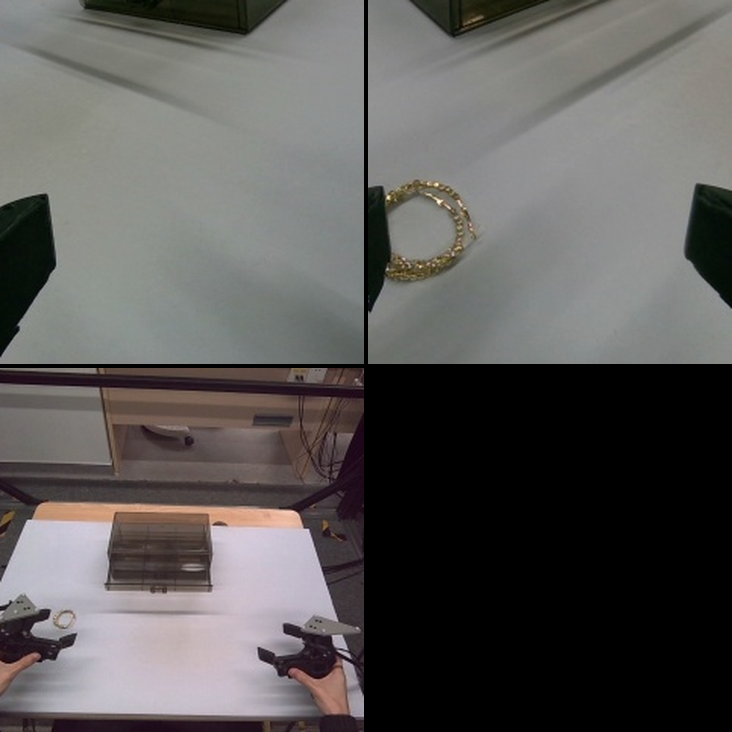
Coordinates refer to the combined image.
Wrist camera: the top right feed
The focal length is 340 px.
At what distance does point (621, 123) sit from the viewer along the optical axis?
216 millimetres

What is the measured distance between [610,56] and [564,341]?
19.5 centimetres

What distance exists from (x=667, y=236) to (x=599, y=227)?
0.034 m

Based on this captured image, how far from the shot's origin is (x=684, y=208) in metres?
0.190

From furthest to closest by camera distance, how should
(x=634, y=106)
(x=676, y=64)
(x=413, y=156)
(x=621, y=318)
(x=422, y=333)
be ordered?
(x=676, y=64) > (x=634, y=106) > (x=413, y=156) > (x=621, y=318) > (x=422, y=333)

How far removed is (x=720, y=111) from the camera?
0.241 metres

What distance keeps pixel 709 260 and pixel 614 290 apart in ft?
0.238

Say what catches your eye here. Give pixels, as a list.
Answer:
- bracelet (428,229)

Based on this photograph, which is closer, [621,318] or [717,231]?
[717,231]

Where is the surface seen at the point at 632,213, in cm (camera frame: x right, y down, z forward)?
(4.1, 1.6, 18.1)

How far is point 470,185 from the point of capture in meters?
0.169

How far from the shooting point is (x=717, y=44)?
287 mm

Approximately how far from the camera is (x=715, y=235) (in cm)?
8.8

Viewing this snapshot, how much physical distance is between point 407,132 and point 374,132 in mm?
18

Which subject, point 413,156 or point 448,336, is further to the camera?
point 413,156

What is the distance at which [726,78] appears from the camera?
0.863 ft

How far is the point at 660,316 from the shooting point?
15.5 centimetres

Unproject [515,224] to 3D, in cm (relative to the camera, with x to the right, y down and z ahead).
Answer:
(-1.7, 2.0, 16.3)
